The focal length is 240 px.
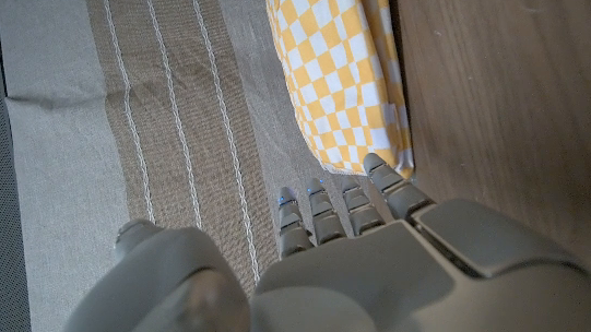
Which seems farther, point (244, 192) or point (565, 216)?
point (244, 192)

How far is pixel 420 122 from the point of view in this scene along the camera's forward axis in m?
0.215

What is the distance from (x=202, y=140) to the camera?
0.555m

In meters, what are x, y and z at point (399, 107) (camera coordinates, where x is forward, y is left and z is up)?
(0.229, -0.098, 0.050)

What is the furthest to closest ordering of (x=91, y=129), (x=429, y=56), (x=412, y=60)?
(x=91, y=129), (x=412, y=60), (x=429, y=56)

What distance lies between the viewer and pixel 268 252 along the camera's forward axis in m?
0.511

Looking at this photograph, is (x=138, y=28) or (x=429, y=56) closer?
(x=429, y=56)

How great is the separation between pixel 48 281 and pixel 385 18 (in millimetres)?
826

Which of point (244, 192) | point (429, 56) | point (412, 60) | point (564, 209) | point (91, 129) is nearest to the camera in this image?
point (564, 209)

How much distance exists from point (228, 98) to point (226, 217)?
245 millimetres

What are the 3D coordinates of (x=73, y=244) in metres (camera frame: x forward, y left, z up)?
(0.569, 0.515, -0.168)

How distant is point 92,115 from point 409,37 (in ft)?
2.250

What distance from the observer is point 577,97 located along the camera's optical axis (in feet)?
0.283

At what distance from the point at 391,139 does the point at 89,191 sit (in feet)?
2.218

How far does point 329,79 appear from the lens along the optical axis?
27.2cm

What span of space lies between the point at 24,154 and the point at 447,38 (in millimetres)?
880

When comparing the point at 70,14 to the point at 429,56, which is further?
the point at 70,14

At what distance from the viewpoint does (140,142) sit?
22.46 inches

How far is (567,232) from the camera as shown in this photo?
98 millimetres

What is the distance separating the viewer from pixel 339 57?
0.812ft

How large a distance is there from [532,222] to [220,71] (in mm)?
583

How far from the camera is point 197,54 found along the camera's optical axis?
58.5 centimetres

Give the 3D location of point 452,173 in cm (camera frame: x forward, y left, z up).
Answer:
(17.9, -11.7, -0.5)
